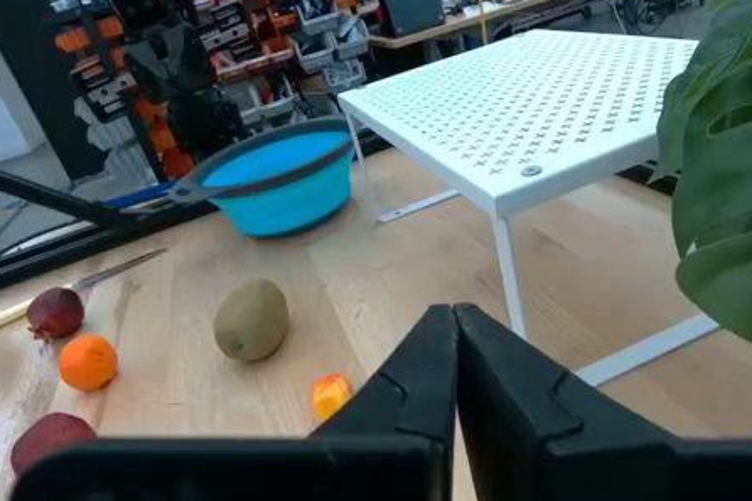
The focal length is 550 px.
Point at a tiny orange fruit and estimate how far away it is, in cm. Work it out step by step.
Position in the image: (85, 363)
Edges: (87, 334), (87, 390)
Apparent size = 390 - 334 = 56 px
True size: about 4.3 cm
Depth = focal length * true size / apparent size = 550 * 4.3 / 56 = 42.2 cm
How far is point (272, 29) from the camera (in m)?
2.256
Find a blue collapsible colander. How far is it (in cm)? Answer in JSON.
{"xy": [272, 179], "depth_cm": 53.8}
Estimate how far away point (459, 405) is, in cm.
9.1
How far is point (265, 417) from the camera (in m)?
0.352
